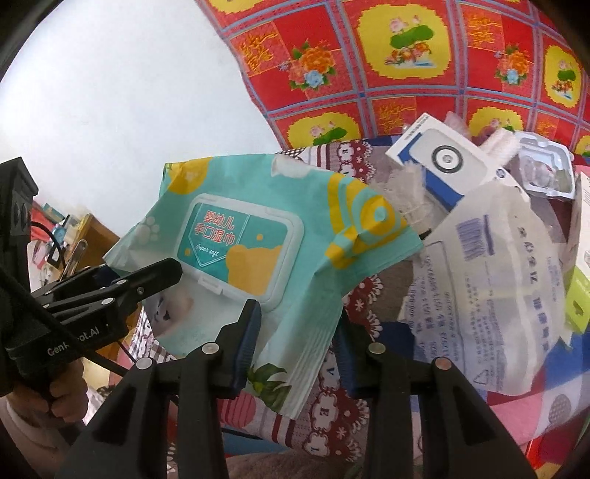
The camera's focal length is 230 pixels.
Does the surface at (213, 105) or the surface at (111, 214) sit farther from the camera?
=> the surface at (111, 214)
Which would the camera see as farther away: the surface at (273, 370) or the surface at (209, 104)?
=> the surface at (209, 104)
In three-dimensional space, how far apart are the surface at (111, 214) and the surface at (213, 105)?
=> about 75.8 centimetres
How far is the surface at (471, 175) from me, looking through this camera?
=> about 15.5 centimetres
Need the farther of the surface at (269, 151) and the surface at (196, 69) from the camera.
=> the surface at (269, 151)
